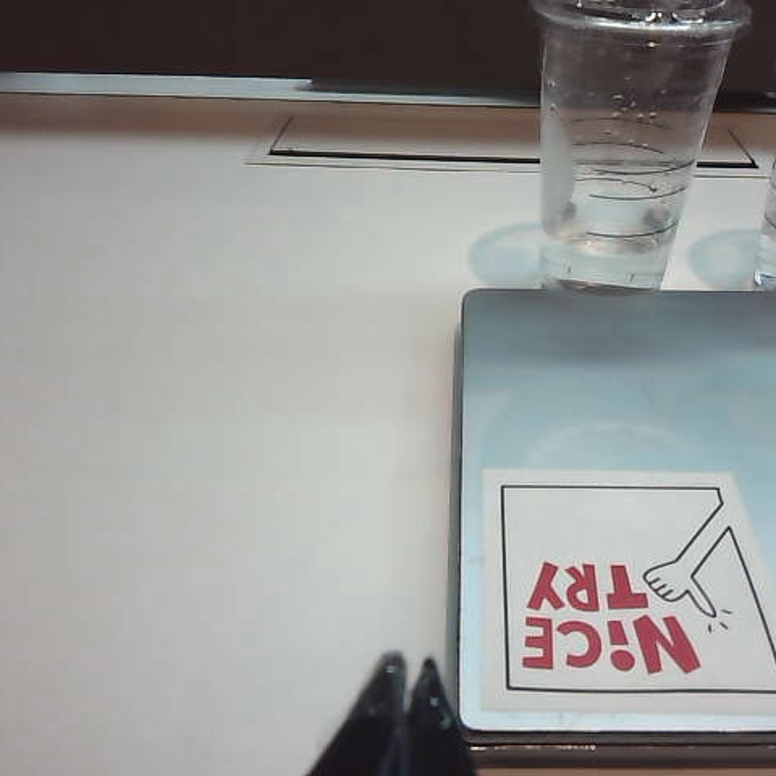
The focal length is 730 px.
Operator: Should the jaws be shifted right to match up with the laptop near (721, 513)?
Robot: Yes
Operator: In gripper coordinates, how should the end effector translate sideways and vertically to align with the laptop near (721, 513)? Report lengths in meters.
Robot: Right: 0.089 meters and down: 0.079 meters
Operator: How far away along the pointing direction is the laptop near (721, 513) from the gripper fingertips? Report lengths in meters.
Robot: 0.135 meters
